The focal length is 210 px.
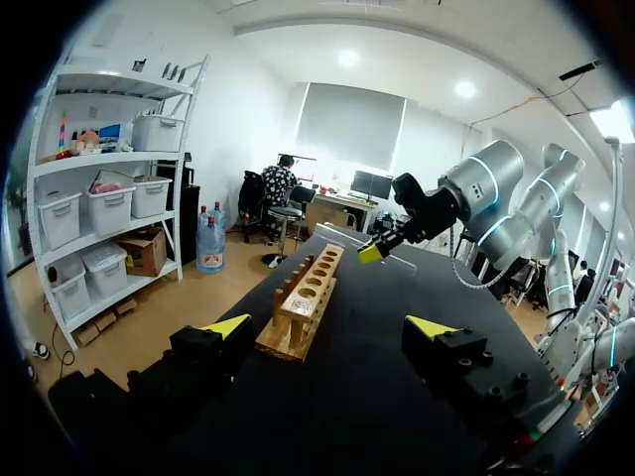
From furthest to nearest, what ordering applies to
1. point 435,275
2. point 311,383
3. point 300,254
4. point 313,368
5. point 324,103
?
point 324,103, point 435,275, point 300,254, point 313,368, point 311,383

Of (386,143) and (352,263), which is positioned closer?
(352,263)

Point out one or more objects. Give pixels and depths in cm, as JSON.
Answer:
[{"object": "rack", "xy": [303, 302], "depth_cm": 23.3}]

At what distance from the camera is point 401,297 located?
458 millimetres

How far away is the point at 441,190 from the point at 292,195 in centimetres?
186.0

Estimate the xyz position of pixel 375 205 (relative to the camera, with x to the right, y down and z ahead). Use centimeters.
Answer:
(62.0, -47.1, 261.7)

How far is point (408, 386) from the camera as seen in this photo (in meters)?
0.217

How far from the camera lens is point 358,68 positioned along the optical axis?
6.135 feet

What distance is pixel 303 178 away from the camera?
304.7cm

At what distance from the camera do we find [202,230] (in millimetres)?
1529

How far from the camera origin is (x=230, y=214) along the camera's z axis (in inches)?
101.19

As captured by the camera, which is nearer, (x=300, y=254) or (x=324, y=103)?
(x=300, y=254)

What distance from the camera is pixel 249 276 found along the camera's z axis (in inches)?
69.80

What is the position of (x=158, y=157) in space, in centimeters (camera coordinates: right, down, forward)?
(-105.2, -53.1, 90.1)

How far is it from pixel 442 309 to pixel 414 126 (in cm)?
286.9

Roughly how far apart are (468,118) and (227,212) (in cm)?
359.1

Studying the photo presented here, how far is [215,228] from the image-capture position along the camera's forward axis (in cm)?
157.1

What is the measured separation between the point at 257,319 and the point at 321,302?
117 mm
